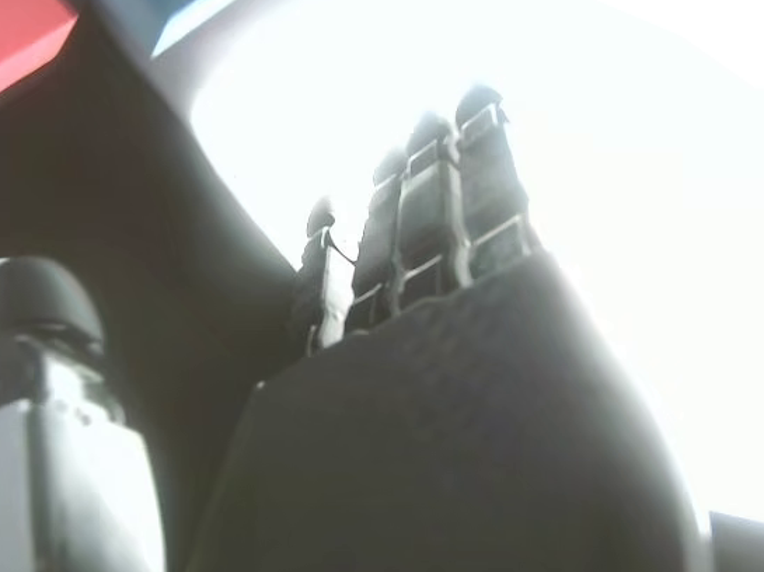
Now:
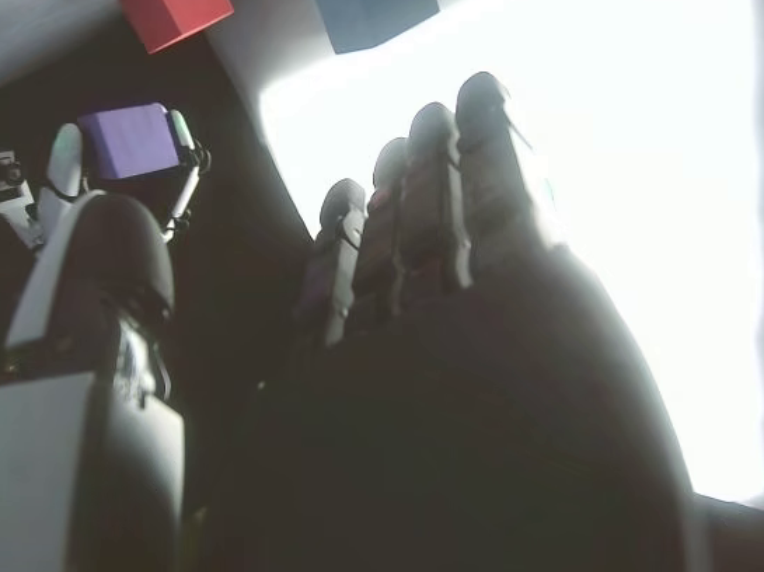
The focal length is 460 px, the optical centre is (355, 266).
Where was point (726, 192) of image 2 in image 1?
out of view
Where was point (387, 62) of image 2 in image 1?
[319, 46]
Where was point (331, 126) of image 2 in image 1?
[277, 141]
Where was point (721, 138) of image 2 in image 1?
out of view
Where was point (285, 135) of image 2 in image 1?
[231, 160]
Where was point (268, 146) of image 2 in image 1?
[219, 176]
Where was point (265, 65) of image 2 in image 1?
[185, 81]
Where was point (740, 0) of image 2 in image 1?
out of view
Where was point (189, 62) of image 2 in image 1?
[113, 95]
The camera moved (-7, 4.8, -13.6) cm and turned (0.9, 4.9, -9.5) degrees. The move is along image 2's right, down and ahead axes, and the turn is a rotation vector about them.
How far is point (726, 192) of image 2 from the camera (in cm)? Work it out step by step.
In image 1: out of view, so can't triangulate
Depth ≈ 41.9 cm
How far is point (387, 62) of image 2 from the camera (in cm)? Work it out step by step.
In image 1: (319, 46)
Lens distortion: small
Corrected for the turn = (319, 46) rotated by (-0.9, -4.9, 9.5) degrees = (316, 47)
Parallax in x = 316 - 387 = -71 px
Pixels from centre = 316 - 355 = -39 px
Depth = (focal length * move right - pixels from centre * move ahead) / parallax = (460 * (-7) - (-39) * (-13.6)) / (-71) = (-3220 - 530.4) / (-71) = -3750.4 / (-71) = 52.8 cm
